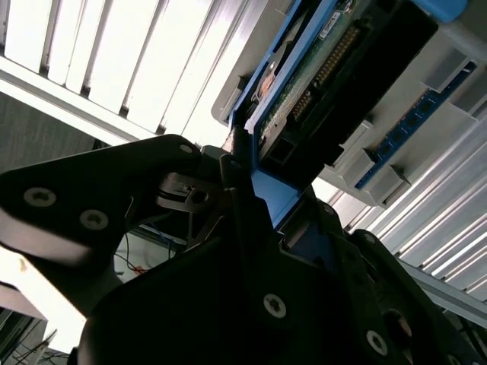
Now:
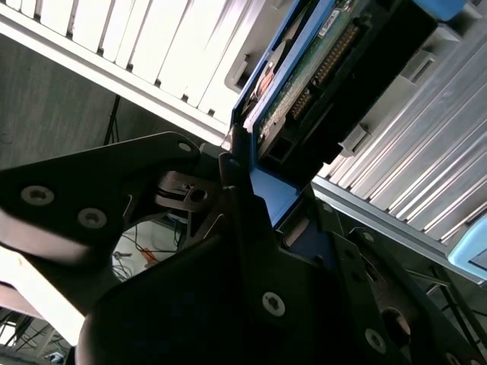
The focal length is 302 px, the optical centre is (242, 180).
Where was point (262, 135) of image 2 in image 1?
moved
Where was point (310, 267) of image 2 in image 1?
on the gripper
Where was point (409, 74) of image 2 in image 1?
[464, 104]
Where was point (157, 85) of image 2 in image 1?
[123, 114]
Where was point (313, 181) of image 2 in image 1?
hidden
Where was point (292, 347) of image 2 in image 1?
on the gripper
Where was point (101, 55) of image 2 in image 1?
[47, 77]
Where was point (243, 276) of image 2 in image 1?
on the gripper
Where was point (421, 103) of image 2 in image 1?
[473, 137]
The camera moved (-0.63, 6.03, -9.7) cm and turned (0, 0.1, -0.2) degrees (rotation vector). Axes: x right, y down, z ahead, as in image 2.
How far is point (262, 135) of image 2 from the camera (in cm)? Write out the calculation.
In image 1: it moved, so can't triangulate
Depth by eye ≈ 13.5 cm
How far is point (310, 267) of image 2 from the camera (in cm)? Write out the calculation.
In image 1: it moves with the camera, so can't triangulate
Depth by eye ≈ 8.6 cm
